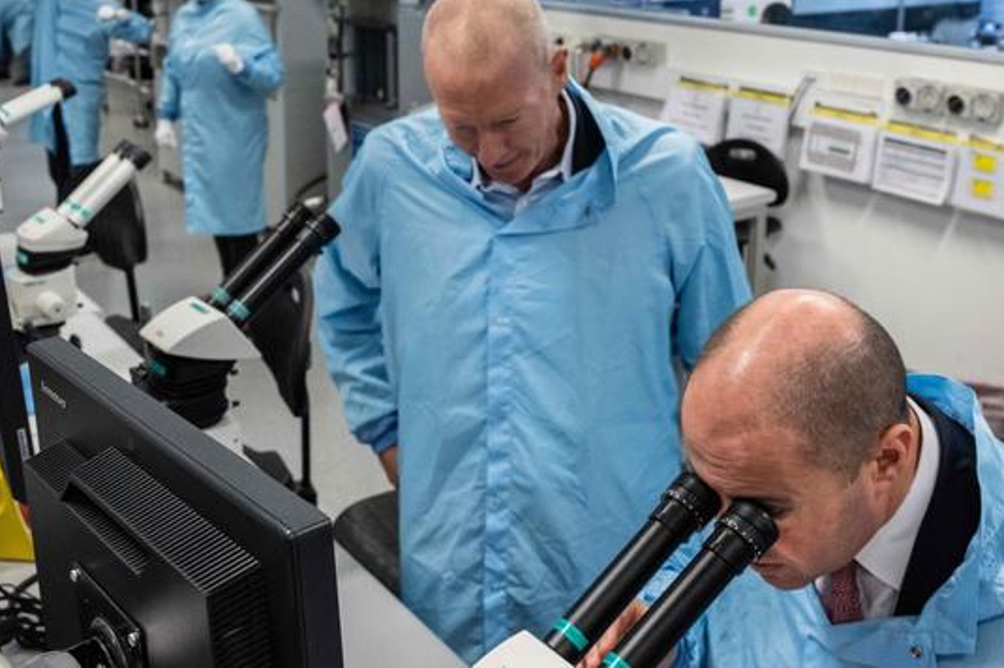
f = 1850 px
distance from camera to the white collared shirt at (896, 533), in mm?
1645 millimetres
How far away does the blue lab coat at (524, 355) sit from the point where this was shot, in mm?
2106 millimetres
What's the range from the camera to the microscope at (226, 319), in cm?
195.7 centimetres
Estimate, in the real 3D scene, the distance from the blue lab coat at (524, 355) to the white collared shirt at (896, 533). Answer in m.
0.577 metres
